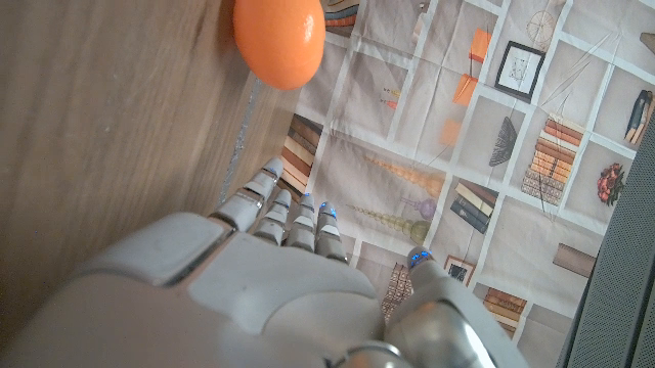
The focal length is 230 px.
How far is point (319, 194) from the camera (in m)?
0.540
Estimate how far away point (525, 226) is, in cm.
56.2
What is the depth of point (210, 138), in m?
0.203
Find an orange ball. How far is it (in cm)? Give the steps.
Pixel: (280, 38)
Edges: (237, 44), (323, 44)
Apparent span = 323 - 237 = 86 px
Real span ≈ 6.6 cm
Distance from the camera = focal length × real span / apparent span = 230 × 6.6 / 86 = 17.7 cm
